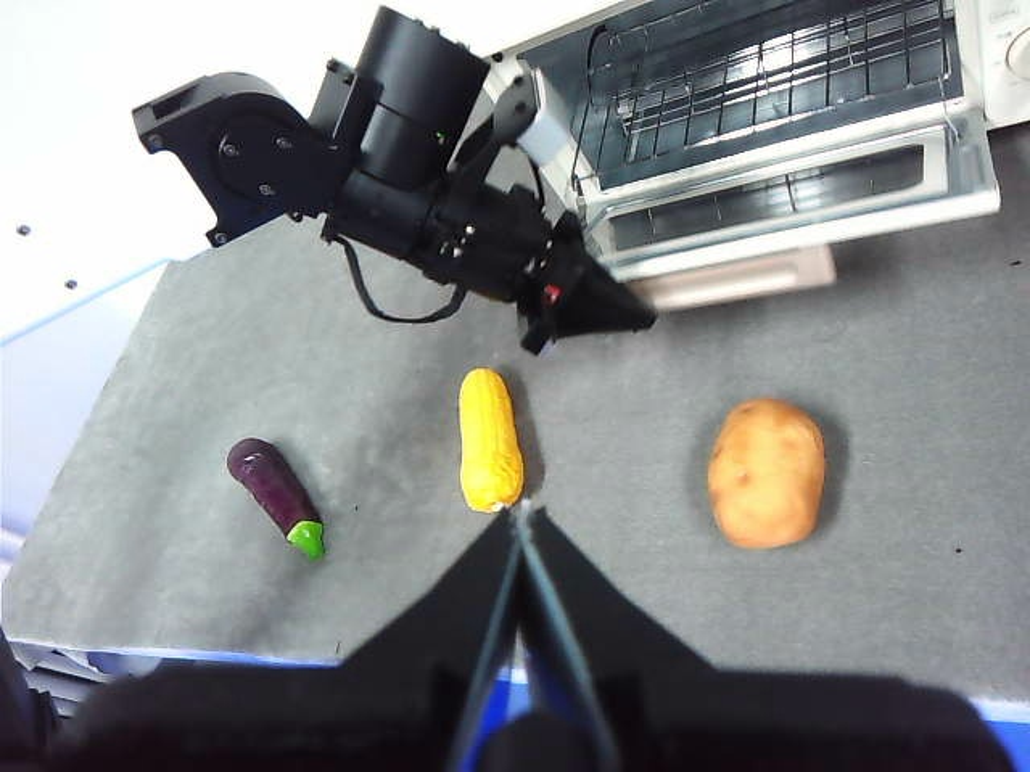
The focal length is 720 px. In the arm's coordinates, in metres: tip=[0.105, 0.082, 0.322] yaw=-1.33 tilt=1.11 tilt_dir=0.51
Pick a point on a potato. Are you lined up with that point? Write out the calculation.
Potato: pixel (766, 467)
Where the gripper would land if lowered straight down: below the picture
Gap right in the picture ≈ 0.016 m
Gap up in the picture ≈ 0.149 m
Picture right, in the arm's axes = (cos(yaw), sin(yaw)) = (cos(-1.33), sin(-1.33)) = (0.238, -0.971)
Picture up, in the arm's axes = (-sin(yaw), cos(yaw)) = (0.971, 0.238)
Move = gap right × picture right + gap up × picture up = 0.016 × (0.238, -0.971) + 0.149 × (0.971, 0.238) = (0.148, 0.020) m
Target = tip + move = (0.105, 0.082) + (0.148, 0.020) = (0.253, 0.102) m
Distance to move = √(0.148² + 0.020²) = 0.149 m
Lined up (within 0.02 m)? 0.149 ≥ 0.02, so no
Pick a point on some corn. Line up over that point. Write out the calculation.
Corn: pixel (491, 459)
Where the gripper would land if lowered straight down: below the picture
Gap right in the picture ≈ -0.169 m
Gap up in the picture ≈ 0.218 m
Picture right, in the arm's axes = (cos(yaw), sin(yaw)) = (cos(-1.33), sin(-1.33)) = (0.238, -0.971)
Picture up, in the arm's axes = (-sin(yaw), cos(yaw)) = (0.971, 0.238)
Move = gap right × picture right + gap up × picture up = -0.169 × (0.238, -0.971) + 0.218 × (0.971, 0.238) = (0.171, 0.216) m
Target = tip + move = (0.105, 0.082) + (0.171, 0.216) = (0.276, 0.298) m
Distance to move = √(0.171² + 0.216²) = 0.275 m
Lined up before the move (within 0.02 m)? 0.275 ≥ 0.02, so no
